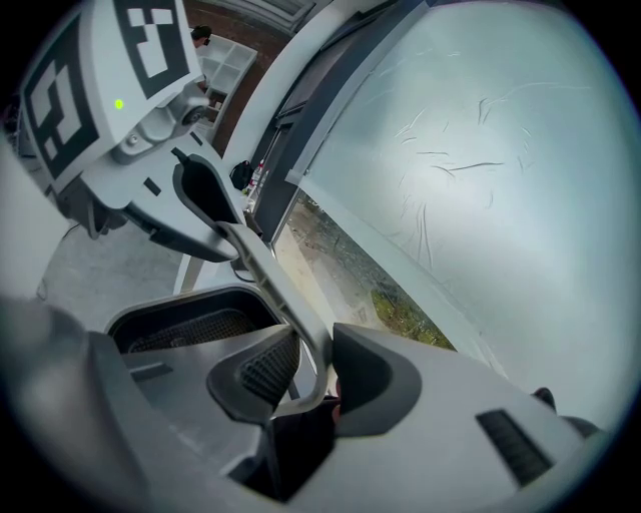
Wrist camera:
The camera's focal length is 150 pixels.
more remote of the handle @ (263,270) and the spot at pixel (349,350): handle @ (263,270)
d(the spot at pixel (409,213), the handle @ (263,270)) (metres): 0.256
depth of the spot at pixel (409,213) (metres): 0.241
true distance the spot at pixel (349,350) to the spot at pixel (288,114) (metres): 1.157
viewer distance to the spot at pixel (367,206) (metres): 0.319
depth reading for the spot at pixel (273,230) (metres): 0.708
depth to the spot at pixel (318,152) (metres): 0.533
